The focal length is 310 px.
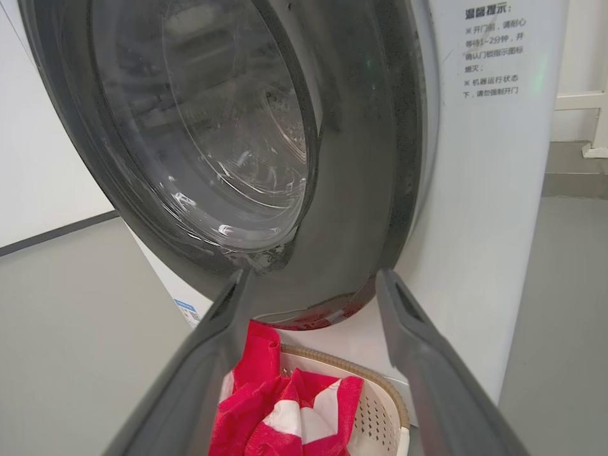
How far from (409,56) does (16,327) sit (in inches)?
53.31

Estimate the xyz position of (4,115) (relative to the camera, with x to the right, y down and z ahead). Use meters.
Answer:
(-1.401, -0.528, 1.455)

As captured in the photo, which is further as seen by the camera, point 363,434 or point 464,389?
point 363,434

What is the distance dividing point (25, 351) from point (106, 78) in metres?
0.904

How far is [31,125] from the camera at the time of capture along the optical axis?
4.859 feet

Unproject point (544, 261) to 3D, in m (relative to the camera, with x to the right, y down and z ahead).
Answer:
(0.525, 0.074, 0.670)

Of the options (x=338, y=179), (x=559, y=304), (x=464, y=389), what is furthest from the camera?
(x=559, y=304)

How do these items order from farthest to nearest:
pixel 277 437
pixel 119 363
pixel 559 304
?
pixel 119 363 → pixel 559 304 → pixel 277 437

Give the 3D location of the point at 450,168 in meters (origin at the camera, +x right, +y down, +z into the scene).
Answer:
(0.100, -0.040, 0.218)

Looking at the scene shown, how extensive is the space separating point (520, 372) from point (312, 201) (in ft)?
1.555

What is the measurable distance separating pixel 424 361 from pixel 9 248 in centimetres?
228.8

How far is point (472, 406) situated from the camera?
0.058 meters

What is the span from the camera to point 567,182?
0.849m

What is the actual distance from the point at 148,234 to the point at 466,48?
440 mm

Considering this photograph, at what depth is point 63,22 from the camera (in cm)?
32.4

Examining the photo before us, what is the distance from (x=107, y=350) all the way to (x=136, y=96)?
0.666m

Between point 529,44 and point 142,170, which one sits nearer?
point 529,44

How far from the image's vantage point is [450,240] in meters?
0.245

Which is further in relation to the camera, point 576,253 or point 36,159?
point 36,159

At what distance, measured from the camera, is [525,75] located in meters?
0.172

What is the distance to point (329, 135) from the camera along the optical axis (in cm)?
21.7

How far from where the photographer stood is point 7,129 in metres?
1.484

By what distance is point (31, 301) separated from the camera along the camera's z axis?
111.5cm
